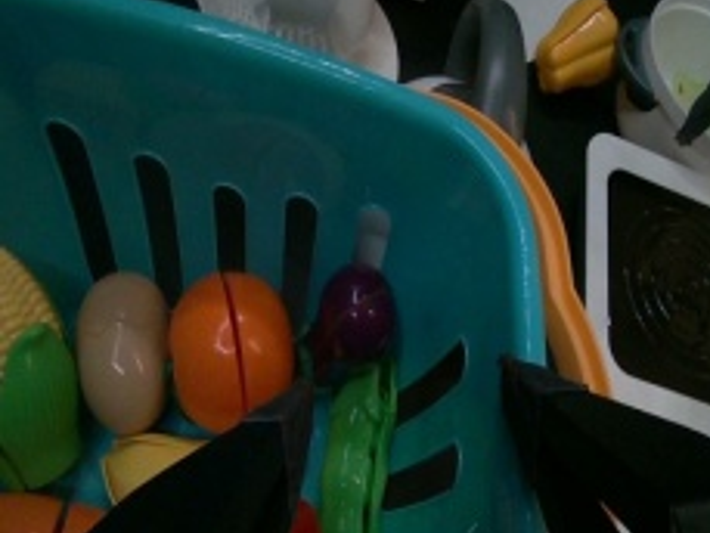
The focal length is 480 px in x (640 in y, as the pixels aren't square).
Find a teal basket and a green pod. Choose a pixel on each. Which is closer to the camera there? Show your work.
Teal basket: pixel (175, 147), depth: about 19.2 cm
Green pod: pixel (364, 407), depth: about 23.1 cm
Depths: 19.2 < 23.1
Closer: teal basket
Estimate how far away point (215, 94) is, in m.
0.177
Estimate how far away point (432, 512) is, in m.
0.199
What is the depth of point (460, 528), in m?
0.178
